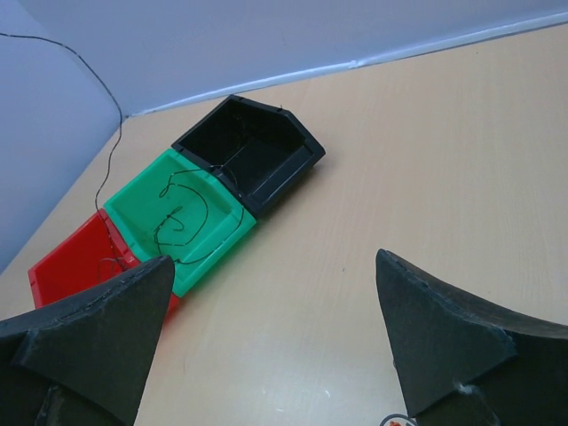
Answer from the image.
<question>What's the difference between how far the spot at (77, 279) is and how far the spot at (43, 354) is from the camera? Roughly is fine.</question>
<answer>The gap is 39 centimetres.</answer>
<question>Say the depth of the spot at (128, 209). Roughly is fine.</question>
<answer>About 47 centimetres.</answer>
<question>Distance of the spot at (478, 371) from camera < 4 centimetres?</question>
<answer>No</answer>
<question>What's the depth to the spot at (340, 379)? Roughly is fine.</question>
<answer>Maybe 28 centimetres.</answer>
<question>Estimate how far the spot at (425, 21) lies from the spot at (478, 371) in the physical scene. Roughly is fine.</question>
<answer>Best guess: 56 centimetres.</answer>
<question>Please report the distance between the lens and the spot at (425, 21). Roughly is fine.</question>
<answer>The camera is 51 centimetres from the spot at (425, 21).</answer>
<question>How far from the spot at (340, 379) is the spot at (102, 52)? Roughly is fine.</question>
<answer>The distance is about 82 centimetres.</answer>
